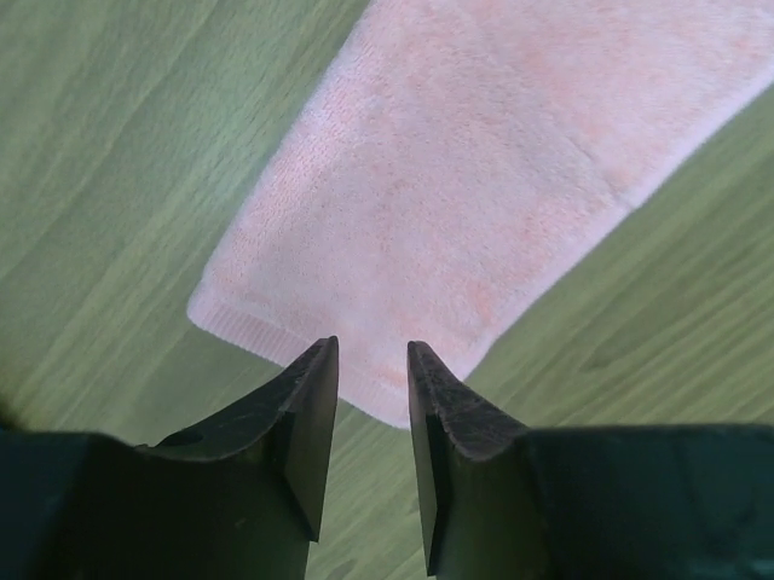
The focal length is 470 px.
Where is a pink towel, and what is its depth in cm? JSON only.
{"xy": [477, 138], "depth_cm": 18.3}
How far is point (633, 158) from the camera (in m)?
0.185
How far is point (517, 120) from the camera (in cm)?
18.0
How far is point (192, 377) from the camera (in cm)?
22.5
